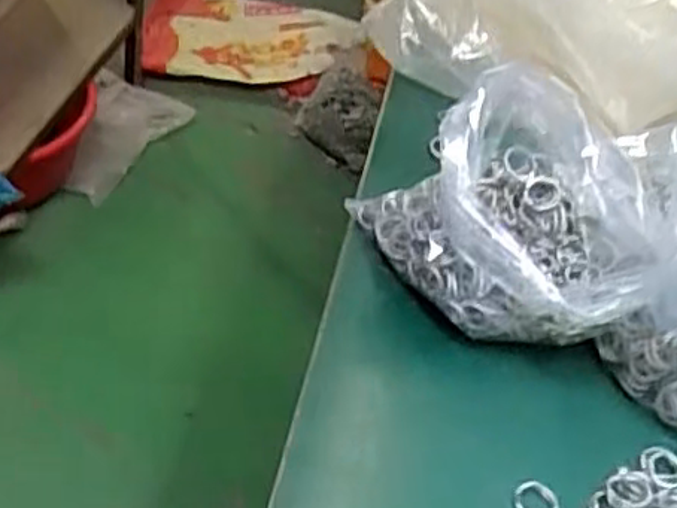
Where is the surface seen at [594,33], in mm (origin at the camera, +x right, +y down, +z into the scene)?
(194, -169, 735)

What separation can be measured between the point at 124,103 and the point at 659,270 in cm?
139.8

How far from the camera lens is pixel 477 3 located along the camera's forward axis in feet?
2.427

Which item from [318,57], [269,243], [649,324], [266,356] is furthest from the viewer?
[318,57]

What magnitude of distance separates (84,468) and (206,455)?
0.178 meters

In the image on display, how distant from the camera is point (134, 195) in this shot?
1.584 meters

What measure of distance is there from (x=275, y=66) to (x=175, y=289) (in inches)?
23.82

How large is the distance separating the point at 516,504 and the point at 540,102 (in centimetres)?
23.7

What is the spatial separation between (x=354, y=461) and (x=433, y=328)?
11.6 cm

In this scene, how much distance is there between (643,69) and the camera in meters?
0.729

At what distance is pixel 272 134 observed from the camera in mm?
1761

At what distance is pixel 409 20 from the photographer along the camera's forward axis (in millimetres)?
707

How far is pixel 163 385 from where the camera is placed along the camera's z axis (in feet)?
4.309

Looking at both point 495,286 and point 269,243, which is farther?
point 269,243

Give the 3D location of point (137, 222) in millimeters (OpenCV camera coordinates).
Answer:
(-358, -55, 1554)

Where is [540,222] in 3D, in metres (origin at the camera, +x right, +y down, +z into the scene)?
(0.114, -0.017, 0.537)

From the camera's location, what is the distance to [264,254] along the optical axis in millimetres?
1531

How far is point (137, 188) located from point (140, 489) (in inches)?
23.79

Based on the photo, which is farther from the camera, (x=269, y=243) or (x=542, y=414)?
(x=269, y=243)

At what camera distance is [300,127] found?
176.3 centimetres

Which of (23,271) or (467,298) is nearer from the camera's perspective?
(467,298)

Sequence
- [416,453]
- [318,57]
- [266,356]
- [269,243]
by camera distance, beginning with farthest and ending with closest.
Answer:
[318,57], [269,243], [266,356], [416,453]

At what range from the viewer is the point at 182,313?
141.0 cm
